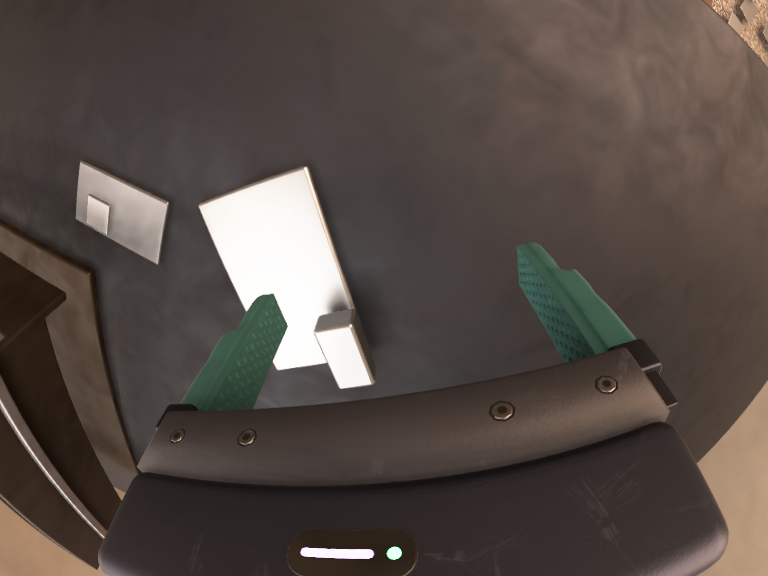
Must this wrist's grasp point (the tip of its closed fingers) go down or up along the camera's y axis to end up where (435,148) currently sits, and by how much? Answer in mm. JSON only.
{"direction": "up", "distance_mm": 89}

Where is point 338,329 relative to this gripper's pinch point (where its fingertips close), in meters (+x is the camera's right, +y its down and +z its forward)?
(-0.036, 0.028, 0.080)

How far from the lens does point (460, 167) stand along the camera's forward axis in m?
0.21

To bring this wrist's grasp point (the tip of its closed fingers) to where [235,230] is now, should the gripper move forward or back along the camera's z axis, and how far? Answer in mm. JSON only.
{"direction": "forward", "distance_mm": 77}

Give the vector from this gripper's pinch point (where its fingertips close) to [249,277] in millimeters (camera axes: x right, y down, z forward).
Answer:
(-107, -8, 96)

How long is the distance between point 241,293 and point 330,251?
83 millimetres

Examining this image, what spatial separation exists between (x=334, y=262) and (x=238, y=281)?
7.9 cm

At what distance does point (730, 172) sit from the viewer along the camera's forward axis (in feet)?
0.61

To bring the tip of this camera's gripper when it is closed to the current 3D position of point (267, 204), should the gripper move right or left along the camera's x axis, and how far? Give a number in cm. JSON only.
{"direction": "left", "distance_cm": 8.4}

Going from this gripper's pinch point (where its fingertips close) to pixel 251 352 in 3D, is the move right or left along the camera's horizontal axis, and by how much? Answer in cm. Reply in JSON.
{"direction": "left", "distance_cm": 5.6}

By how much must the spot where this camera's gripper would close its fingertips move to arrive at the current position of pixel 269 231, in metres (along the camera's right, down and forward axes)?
(-0.085, -0.040, 0.077)

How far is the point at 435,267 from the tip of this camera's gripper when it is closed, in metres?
0.10

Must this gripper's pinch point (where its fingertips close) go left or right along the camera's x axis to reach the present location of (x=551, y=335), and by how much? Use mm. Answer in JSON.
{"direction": "right", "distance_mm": 54}

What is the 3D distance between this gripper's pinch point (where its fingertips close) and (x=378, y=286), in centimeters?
10.3

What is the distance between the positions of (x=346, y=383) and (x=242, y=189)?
0.16m

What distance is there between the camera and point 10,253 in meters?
0.24

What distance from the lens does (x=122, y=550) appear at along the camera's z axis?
0.124 feet

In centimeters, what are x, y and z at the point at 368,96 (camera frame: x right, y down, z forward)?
(-1.0, -11.8, 19.0)

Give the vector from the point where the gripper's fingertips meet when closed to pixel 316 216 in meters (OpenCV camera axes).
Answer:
(-0.050, -0.048, 0.071)

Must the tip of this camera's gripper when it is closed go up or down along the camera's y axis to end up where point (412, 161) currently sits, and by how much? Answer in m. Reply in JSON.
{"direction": "up", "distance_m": 0.081}
